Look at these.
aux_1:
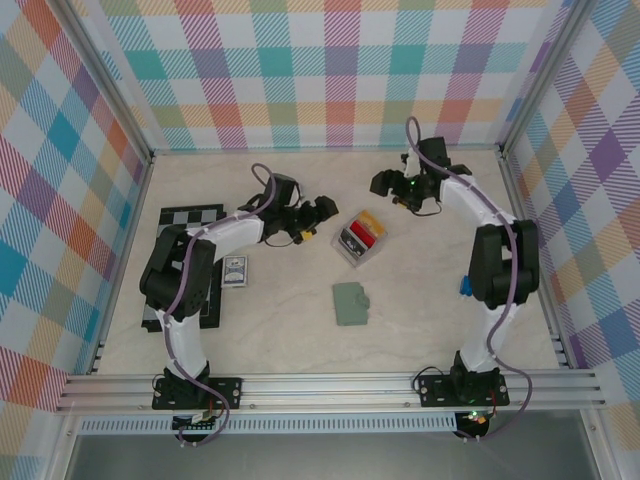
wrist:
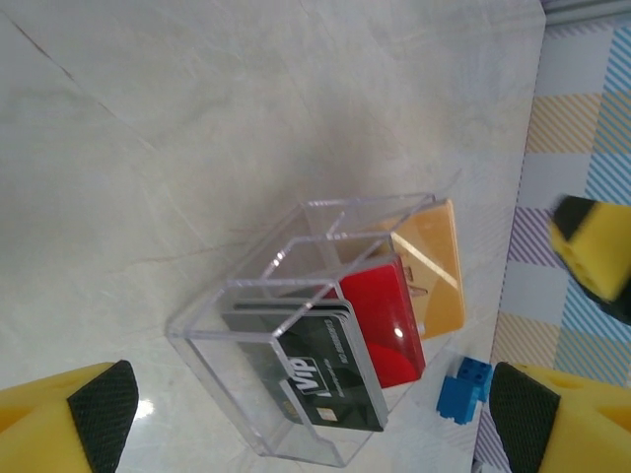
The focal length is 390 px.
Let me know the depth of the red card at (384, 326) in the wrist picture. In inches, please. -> 7.3 inches
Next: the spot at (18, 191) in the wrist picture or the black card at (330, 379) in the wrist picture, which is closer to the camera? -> the spot at (18, 191) in the wrist picture
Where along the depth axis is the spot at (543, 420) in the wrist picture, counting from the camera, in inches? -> 2.9 inches
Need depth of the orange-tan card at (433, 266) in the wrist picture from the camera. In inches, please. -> 7.6 inches
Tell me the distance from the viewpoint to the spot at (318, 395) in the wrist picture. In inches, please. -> 7.3 inches
